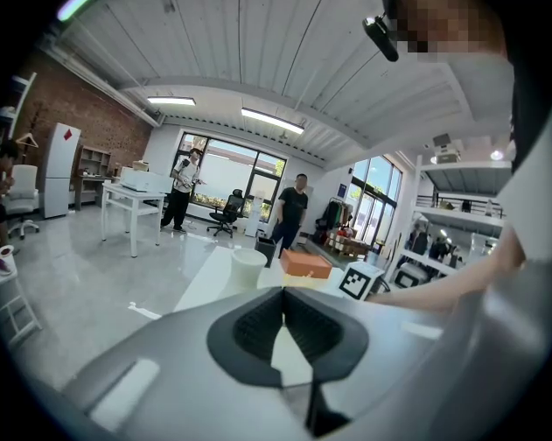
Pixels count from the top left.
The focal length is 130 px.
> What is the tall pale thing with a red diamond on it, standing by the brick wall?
It looks like a refrigerator.
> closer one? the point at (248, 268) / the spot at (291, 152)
the point at (248, 268)
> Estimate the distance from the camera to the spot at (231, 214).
around 10.0 ft
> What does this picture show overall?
It is a fisheye view past a gripper's dark jaws into a bright workshop-like room with white tables, large windows, a brick wall and a few people standing around.
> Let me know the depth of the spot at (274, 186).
around 13.4 ft
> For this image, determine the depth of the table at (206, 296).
around 1.1 ft
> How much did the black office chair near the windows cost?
The photo gives no way to tell what the chair cost.
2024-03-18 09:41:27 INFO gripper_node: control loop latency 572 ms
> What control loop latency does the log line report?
The log line reports a control loop latency of 572 ms.
